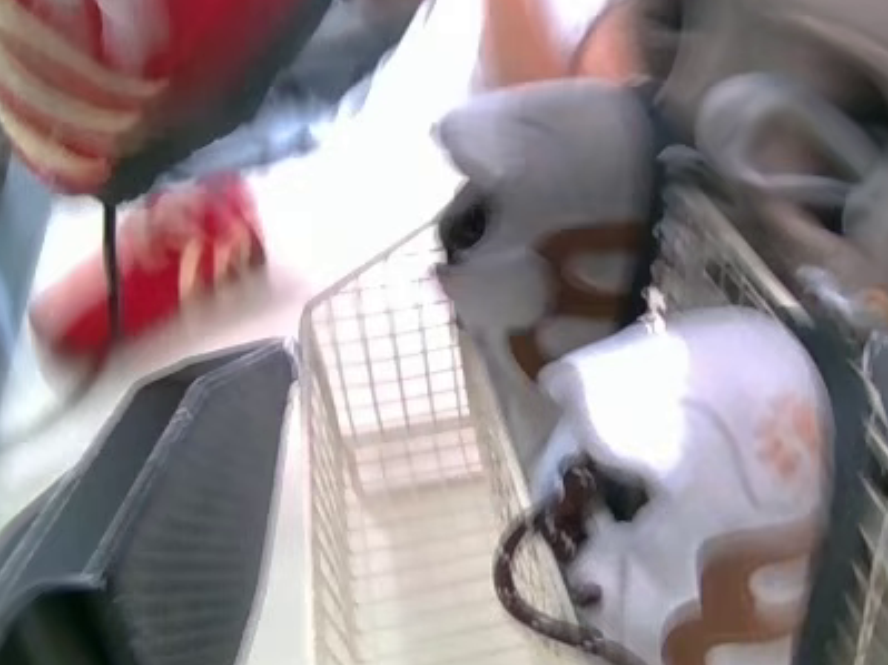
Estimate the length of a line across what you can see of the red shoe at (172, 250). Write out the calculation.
Actual size ≈ 16.6 cm
Edges: (33, 331), (253, 204)
Size in pixels = √((253 − 33)² + (331 − 204)²) = 254 px
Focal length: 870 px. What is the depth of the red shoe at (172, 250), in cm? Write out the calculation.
Depth = focal length × actual size / size in pixels = 870 × 16.6 / 254 = 56.9 cm
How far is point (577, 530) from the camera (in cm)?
20.5
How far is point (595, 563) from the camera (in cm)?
20.2
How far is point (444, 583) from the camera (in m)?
0.392
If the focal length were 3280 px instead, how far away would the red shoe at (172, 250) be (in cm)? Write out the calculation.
Depth = focal length × actual size / size in pixels = 3280 × 16.6 / 254 = 214.4 cm
